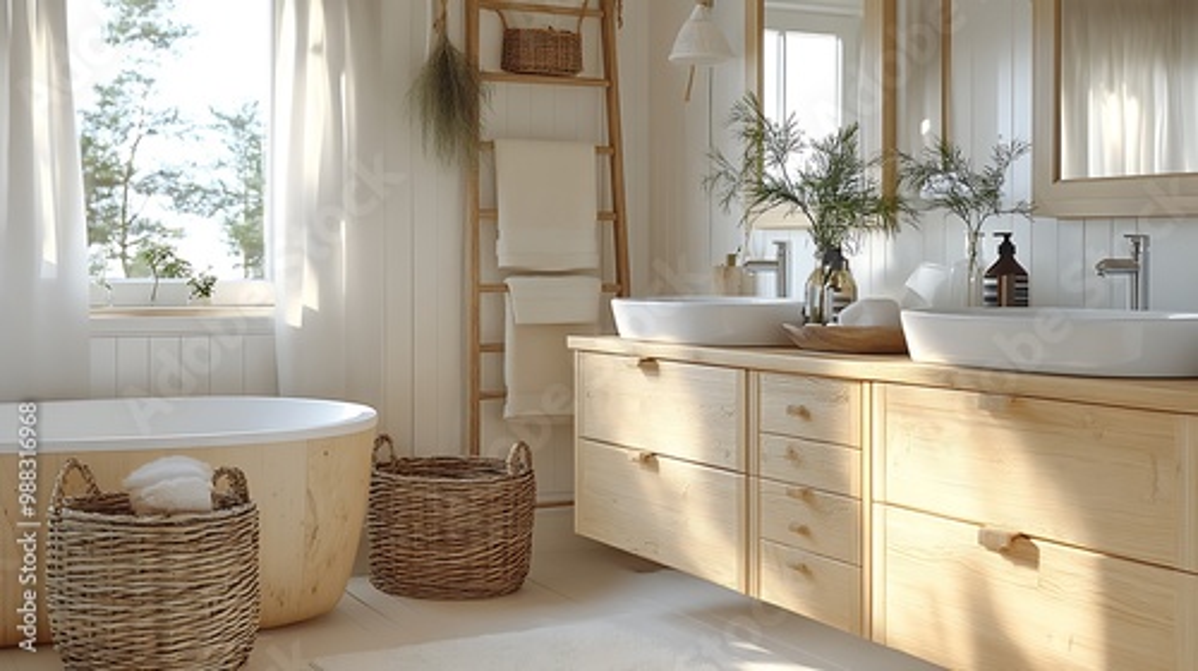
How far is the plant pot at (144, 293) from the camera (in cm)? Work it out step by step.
Edges: (109, 292), (190, 291)
True size ≈ 25.4 cm
Size in pixels = √((190 - 109)² + (292 - 291)²) = 81 px
Focal length ≈ 1540 px
Distance = focal length × true size / size in pixels = 1540 × 25.4 / 81 = 482.9 cm
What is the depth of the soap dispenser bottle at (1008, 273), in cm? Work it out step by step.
Edges: (1006, 231), (1005, 306)
True size ≈ 17.3 cm
Size in pixels = √((1006 - 1005)² + (306 - 231)²) = 75 px
Distance = focal length × true size / size in pixels = 1540 × 17.3 / 75 = 355.2 cm
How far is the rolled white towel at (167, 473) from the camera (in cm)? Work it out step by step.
Edges: (122, 482), (210, 467)
True size ≈ 20.6 cm
Size in pixels = √((210 - 122)² + (482 - 467)²) = 89 px
Distance = focal length × true size / size in pixels = 1540 × 20.6 / 89 = 356.4 cm
